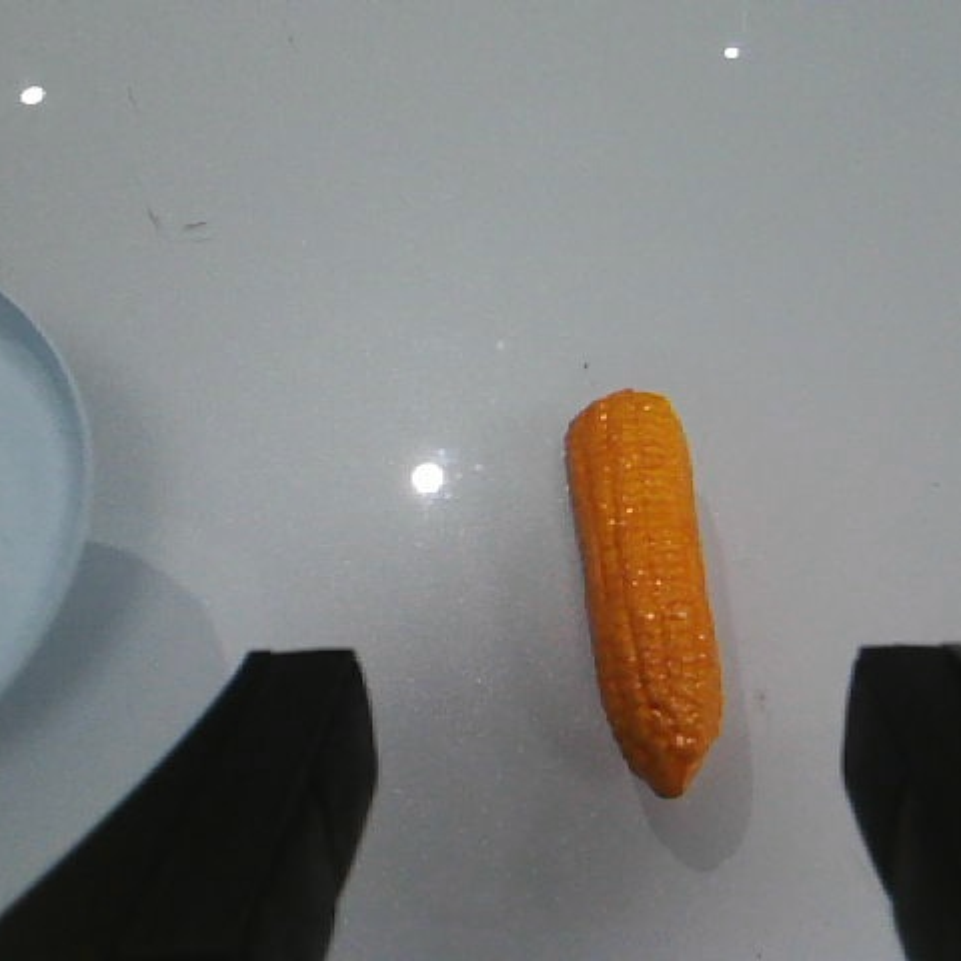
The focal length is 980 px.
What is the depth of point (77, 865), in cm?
7.8
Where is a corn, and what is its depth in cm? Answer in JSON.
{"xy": [623, 445], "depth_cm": 32.8}
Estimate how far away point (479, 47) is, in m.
0.511
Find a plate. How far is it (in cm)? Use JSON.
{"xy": [19, 425], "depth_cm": 39.4}
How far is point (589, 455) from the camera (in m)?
0.332
